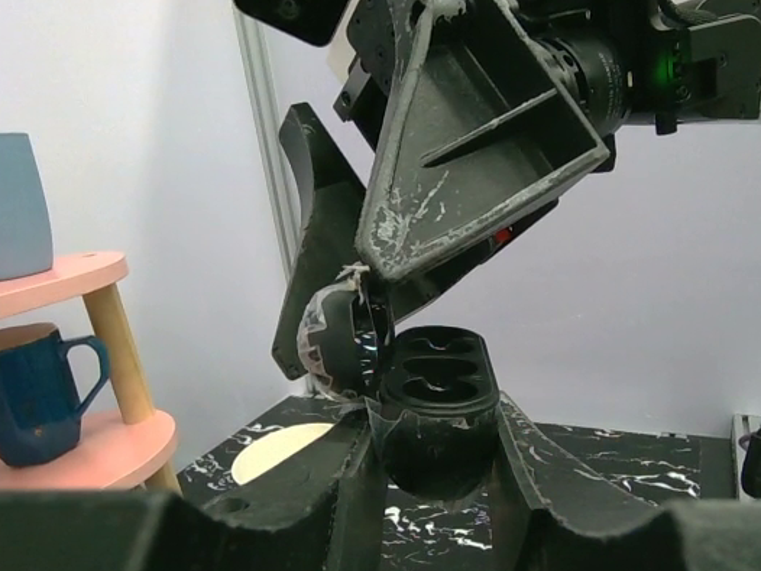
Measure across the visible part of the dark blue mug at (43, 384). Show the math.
Real span ~ 12.2 cm
Opposite edges: (43, 324), (43, 463)
Apparent span = 463 - 324 = 139 px
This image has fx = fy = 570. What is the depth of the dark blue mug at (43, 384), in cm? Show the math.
Depth = focal length * real span / apparent span = 570 * 12.2 / 139 = 50.0 cm
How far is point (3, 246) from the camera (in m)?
0.424
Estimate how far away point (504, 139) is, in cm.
16.2
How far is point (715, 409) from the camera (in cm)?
82.6
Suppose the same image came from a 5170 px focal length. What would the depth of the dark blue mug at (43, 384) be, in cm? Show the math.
Depth = focal length * real span / apparent span = 5170 * 12.2 / 139 = 453.8 cm
